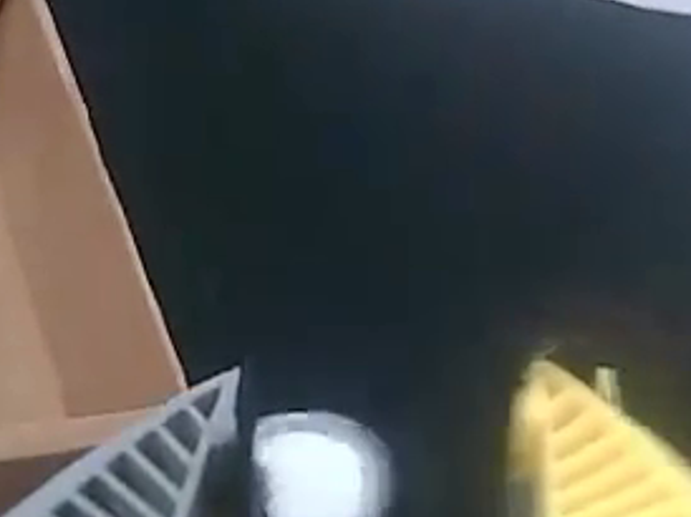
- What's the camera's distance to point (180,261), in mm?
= 381
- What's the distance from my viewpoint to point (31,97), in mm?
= 335
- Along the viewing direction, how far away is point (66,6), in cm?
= 43.3
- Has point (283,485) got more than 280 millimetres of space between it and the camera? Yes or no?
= No
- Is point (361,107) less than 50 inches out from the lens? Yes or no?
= Yes
